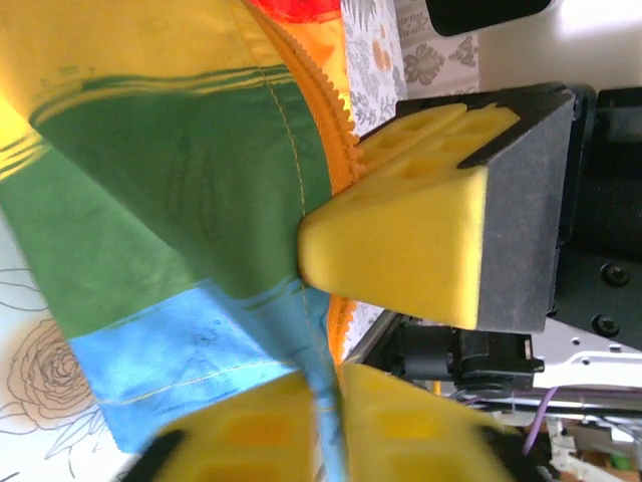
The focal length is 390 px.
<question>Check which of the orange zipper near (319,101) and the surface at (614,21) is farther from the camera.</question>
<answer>The surface at (614,21), I'd say.</answer>
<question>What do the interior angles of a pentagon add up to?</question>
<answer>540 degrees</answer>
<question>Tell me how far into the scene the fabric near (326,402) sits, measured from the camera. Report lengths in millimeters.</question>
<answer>78 millimetres from the camera.</answer>
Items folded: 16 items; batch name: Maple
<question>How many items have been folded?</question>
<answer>16 items</answer>
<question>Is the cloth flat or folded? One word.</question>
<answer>Folded</answer>
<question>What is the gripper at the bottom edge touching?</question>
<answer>It is pinching the blue part of a multicoloured cloth item.</answer>
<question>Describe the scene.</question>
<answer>A cloth item with colourful stripes and orange toothed trim lies partly folded on a surface with a floral pattern. Yellow gripper fingers reach in from the bottom edge and from the right. Black and silver robot hardware fills much of the right side.</answer>
